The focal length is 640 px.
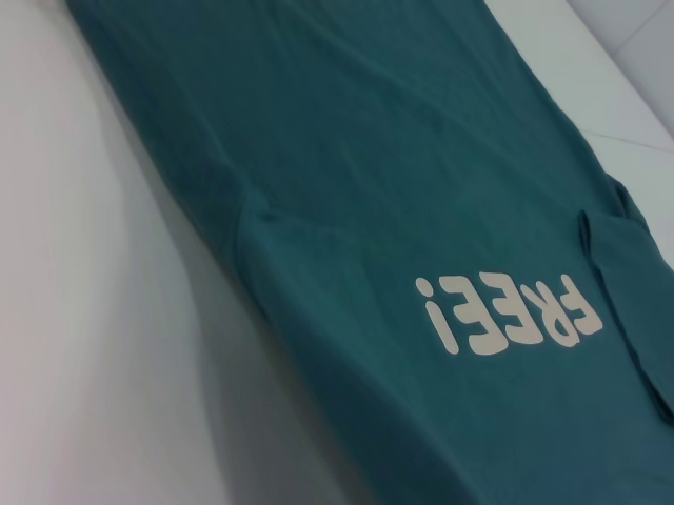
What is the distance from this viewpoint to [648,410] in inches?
17.17

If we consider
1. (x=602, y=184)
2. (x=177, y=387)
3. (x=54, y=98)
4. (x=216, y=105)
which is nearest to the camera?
(x=177, y=387)

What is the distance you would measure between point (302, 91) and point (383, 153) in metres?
0.07

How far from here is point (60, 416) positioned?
0.23 metres

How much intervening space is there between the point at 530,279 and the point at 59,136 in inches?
12.40

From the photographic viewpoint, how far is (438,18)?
66.4cm

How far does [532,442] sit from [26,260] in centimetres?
26.8

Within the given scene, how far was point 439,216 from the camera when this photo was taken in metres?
0.44

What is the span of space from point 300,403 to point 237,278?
6.7cm

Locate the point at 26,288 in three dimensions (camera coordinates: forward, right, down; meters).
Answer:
(0.251, -0.117, 0.012)

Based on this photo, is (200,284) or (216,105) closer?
(200,284)

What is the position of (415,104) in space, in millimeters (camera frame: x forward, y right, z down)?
(515, 68, -122)

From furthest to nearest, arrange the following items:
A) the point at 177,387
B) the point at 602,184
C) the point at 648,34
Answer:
1. the point at 648,34
2. the point at 602,184
3. the point at 177,387

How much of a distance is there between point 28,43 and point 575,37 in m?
0.80

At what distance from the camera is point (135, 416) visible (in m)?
0.24

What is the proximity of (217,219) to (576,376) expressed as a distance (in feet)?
0.83

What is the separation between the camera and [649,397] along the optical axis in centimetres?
44.7

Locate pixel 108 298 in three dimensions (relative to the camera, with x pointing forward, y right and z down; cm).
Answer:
(26.8, -9.2, 1.7)

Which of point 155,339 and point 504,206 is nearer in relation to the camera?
point 155,339

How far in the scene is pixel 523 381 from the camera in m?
0.38

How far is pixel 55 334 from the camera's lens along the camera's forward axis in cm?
24.6

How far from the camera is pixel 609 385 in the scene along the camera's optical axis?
1.404 ft

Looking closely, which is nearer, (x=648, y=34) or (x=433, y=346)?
(x=433, y=346)
